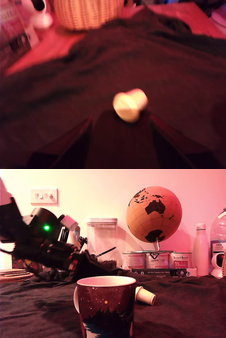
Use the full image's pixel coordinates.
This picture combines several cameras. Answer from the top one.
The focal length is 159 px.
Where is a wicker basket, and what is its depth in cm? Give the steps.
Location: (88, 14)
Edge pixels: (56, 14), (120, 14)
Apparent span = 120 - 56 = 64 px
Real span ≈ 20.1 cm
Distance = focal length × real span / apparent span = 159 × 20.1 / 64 = 49.9 cm
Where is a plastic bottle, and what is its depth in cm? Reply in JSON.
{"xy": [16, 31], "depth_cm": 37.9}
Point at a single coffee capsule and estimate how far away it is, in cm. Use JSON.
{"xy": [129, 104], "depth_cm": 20.2}
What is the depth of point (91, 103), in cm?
24.7
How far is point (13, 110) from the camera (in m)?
0.240
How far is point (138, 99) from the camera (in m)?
0.214
